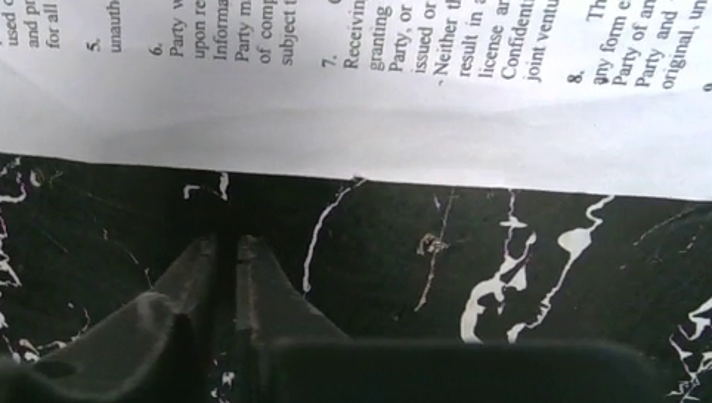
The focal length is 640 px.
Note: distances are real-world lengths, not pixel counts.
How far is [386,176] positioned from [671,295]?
76 mm

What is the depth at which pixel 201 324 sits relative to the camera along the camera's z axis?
111mm

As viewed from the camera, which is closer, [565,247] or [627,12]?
[627,12]

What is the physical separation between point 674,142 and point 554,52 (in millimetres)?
33

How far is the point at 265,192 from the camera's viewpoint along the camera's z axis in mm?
143

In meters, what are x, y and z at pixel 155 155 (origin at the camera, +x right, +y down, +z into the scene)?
(-0.044, -0.010, 0.135)

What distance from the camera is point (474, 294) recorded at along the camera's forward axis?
6.32 inches

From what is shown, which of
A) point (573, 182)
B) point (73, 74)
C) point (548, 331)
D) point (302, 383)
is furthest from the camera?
point (548, 331)

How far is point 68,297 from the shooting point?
155 millimetres

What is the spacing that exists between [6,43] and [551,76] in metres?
0.11

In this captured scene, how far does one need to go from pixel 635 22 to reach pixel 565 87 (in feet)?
0.06

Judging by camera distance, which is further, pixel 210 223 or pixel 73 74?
pixel 210 223

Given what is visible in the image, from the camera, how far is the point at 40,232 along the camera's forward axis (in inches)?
5.69

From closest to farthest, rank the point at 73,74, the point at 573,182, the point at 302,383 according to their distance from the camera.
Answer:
the point at 302,383, the point at 73,74, the point at 573,182

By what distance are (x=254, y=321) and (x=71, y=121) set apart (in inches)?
2.72

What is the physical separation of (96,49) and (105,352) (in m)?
0.07

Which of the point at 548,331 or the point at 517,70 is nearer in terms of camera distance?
the point at 517,70

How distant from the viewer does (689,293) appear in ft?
0.54

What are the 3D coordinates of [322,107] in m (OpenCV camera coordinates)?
(-0.007, -0.019, 0.132)

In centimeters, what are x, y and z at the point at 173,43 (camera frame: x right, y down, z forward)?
(-3.6, -3.1, 12.2)

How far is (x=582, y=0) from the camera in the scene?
0.12m

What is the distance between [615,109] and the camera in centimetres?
13.6

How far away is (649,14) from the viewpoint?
12.6 centimetres
